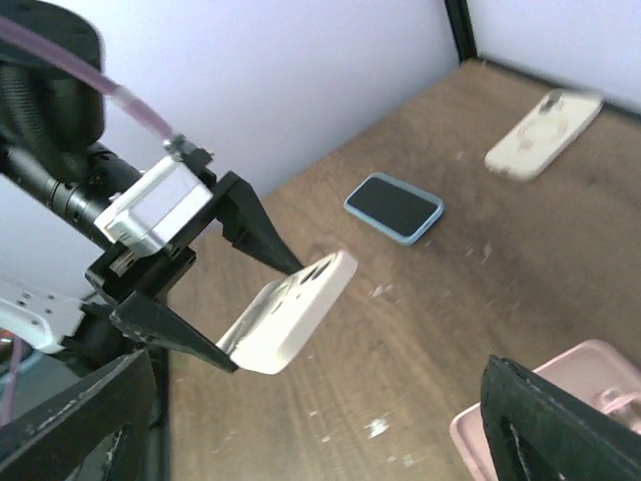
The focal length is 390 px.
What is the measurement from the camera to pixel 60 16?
0.211 metres

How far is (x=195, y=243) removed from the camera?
0.779 metres

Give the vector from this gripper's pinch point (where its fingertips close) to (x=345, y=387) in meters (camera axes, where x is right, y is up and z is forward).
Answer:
(0.028, -0.130, 0.340)

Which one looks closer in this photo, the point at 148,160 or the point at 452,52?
the point at 148,160

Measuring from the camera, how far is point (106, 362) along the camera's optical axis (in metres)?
0.510

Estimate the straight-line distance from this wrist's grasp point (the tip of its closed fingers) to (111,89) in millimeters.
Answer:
178

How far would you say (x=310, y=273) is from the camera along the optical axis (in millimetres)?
236

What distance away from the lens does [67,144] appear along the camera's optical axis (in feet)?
0.736

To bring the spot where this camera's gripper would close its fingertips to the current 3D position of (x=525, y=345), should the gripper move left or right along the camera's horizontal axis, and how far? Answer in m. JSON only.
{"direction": "right", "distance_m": 0.198}

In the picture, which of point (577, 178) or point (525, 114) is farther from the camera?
point (525, 114)

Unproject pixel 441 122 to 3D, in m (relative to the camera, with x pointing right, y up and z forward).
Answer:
(0.206, 0.197, 0.653)

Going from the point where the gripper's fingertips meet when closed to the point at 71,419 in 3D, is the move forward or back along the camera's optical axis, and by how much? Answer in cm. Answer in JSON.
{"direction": "back", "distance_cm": 3.0}

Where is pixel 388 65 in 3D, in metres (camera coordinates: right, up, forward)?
(0.136, 0.341, 0.759)

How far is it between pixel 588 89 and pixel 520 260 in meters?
0.314

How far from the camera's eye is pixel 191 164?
7.94 inches

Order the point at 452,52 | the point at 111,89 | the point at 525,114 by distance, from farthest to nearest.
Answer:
the point at 452,52, the point at 525,114, the point at 111,89

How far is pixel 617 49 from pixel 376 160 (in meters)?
0.347

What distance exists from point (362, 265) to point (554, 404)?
467 mm

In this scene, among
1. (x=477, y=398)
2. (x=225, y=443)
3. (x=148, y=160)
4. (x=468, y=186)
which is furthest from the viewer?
(x=148, y=160)

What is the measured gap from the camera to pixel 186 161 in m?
0.200

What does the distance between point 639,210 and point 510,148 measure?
172 millimetres

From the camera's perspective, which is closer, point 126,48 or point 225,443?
point 225,443

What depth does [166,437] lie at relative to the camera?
509 millimetres

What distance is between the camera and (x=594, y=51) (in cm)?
51.5

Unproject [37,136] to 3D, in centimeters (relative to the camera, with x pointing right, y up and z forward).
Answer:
(-15.6, 5.8, 21.5)

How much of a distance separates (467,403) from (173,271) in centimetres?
29.0

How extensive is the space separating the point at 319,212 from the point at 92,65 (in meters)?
0.468
